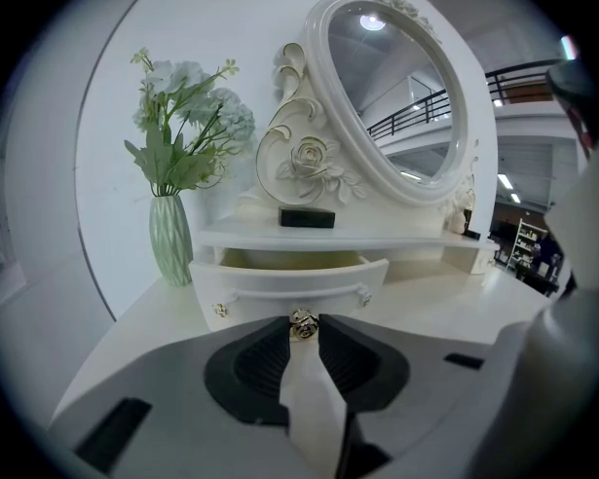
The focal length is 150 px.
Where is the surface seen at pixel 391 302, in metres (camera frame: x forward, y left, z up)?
(0.179, -0.130, -0.089)

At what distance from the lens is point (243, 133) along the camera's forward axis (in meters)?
0.126

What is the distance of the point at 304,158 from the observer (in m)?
0.210

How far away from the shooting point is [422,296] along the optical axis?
0.187 meters

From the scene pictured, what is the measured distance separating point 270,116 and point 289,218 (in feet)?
0.616

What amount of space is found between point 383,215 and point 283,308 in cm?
27.4

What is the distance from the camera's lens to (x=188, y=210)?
0.851ft

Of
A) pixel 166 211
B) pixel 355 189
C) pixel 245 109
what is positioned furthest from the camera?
pixel 355 189

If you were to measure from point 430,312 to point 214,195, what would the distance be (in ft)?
1.343

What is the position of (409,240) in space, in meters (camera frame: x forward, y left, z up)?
(0.158, -0.137, -0.001)

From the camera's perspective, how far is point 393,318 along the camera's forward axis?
150mm

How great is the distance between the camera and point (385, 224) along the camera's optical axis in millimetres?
285

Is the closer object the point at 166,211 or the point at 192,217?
the point at 166,211

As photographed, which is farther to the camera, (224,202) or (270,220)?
(224,202)

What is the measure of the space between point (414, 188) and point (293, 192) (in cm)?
25.5

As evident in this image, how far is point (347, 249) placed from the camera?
135 mm

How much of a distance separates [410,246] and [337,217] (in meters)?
0.137

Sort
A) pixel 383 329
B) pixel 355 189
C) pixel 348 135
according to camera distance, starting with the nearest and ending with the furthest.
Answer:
pixel 383 329 → pixel 348 135 → pixel 355 189

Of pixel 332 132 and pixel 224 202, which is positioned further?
pixel 224 202

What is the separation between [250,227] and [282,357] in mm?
127

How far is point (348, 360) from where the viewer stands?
0.066 metres

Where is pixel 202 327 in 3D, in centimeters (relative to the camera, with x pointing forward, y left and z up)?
(12.2, 10.2, -9.2)

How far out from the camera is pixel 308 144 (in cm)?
20.9
